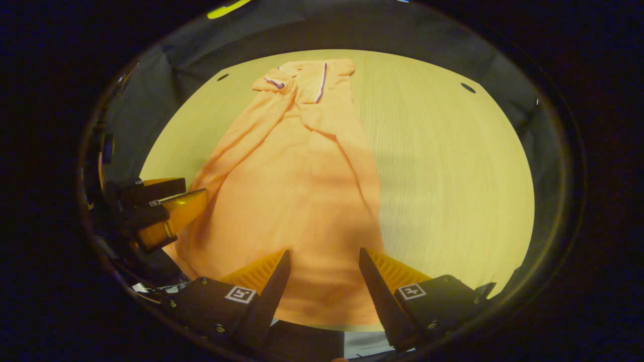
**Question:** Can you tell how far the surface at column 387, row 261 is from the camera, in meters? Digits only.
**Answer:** 0.110

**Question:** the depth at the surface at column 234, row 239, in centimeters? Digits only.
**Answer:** 16.7

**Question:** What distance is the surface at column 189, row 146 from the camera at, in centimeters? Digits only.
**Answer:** 24.6

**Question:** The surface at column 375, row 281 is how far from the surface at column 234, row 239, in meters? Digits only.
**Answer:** 0.164

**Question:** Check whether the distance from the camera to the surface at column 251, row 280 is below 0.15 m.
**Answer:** yes

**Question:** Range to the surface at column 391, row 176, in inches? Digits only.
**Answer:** 6.8

